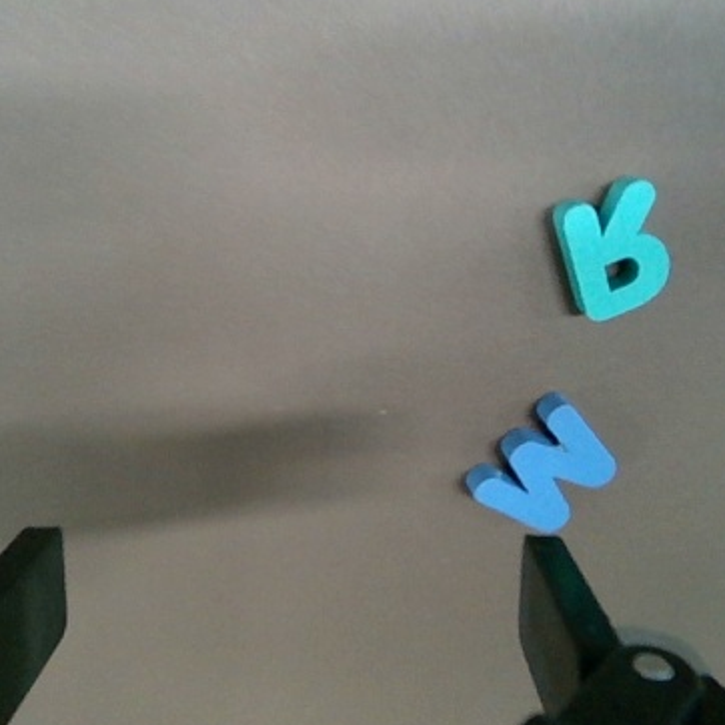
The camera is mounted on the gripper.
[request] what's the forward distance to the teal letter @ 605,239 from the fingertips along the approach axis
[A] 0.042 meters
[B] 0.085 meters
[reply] A
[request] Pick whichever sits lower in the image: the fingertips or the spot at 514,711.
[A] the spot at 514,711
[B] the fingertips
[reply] A
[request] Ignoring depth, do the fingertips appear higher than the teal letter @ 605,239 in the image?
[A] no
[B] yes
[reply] A
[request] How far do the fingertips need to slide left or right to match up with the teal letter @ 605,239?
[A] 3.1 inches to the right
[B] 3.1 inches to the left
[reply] A
